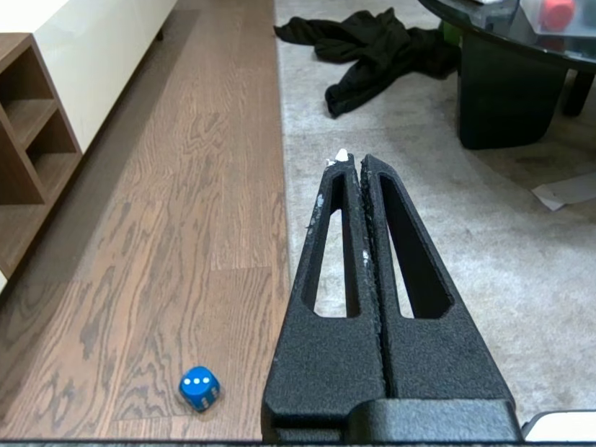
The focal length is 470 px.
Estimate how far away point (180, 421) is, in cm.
73.2
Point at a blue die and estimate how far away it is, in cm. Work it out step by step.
Location: (200, 388)
Opposite edges: (185, 373), (215, 402)
Span in pixels = sqrt((215 - 185)^2 + (402 - 373)^2) = 42 px
Real span ≈ 6.8 cm
Distance from the camera = focal length * real span / span in pixels = 470 * 6.8 / 42 = 76.1 cm
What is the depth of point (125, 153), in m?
1.28
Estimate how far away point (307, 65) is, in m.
1.64
